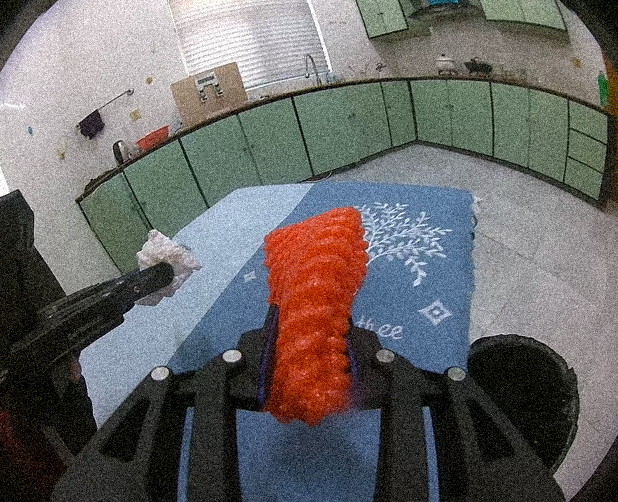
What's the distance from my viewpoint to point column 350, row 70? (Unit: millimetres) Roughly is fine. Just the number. 2059
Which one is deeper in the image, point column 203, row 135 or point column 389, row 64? point column 389, row 64
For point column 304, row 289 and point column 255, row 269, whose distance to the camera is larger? point column 255, row 269
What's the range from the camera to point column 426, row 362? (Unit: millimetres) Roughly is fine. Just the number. 167
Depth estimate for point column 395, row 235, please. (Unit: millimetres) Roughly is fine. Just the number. 316
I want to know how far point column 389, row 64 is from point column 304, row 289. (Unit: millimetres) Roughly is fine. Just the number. 3298
